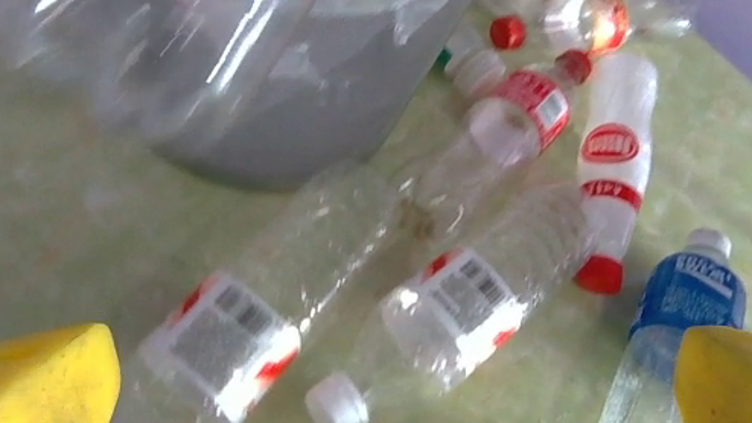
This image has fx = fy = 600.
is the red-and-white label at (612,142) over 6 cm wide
No.
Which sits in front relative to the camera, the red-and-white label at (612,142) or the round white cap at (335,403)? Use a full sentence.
Of the red-and-white label at (612,142) and the round white cap at (335,403), the shallower in depth is the round white cap.
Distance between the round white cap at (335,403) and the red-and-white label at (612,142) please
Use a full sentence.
The segment joining the round white cap at (335,403) and the red-and-white label at (612,142) has a length of 28.6 cm.
